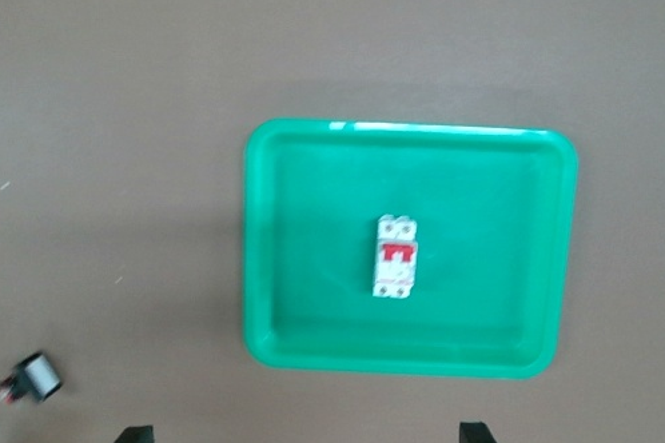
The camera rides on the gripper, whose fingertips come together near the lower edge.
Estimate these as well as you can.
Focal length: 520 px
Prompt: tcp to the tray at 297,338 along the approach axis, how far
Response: 40.6 centimeters

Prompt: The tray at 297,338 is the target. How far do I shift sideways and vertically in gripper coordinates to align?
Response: left 3.4 centimeters and down 9.2 centimeters

